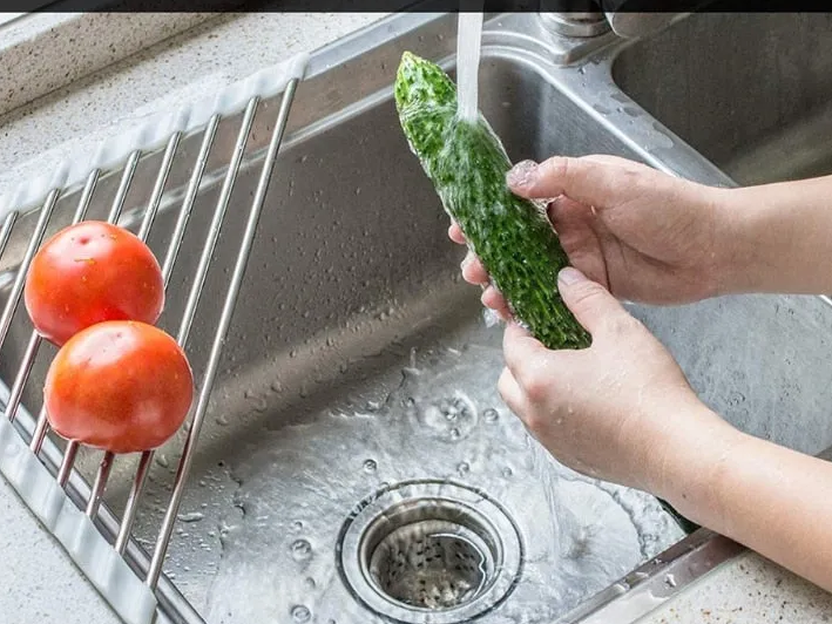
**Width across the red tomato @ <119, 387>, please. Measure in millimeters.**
74

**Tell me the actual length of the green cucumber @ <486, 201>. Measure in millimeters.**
182

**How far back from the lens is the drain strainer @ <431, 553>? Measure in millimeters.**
1297

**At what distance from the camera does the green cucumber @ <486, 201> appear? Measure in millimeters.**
1143

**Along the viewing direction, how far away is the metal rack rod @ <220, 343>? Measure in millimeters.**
1154

